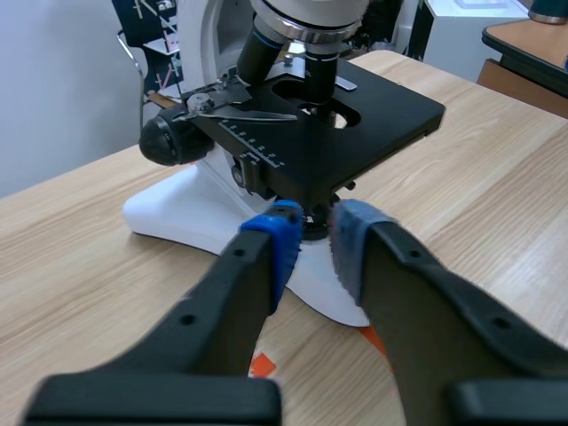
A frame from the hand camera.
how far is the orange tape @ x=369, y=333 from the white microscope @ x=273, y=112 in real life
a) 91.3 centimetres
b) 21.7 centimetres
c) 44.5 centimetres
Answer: b) 21.7 centimetres
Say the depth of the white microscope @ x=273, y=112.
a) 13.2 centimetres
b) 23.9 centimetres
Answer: b) 23.9 centimetres
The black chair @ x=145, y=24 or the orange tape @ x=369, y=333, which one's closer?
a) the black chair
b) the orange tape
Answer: b) the orange tape
